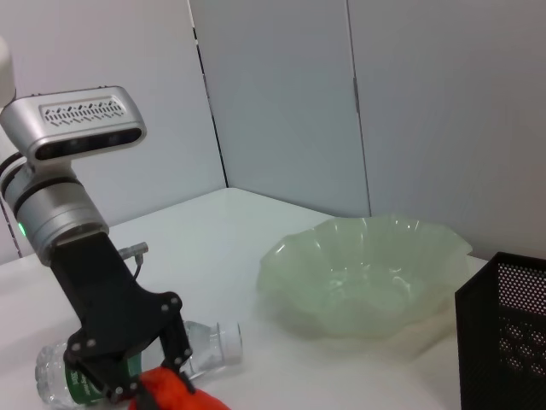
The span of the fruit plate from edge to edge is 0.208m.
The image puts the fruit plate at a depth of 0.603m.
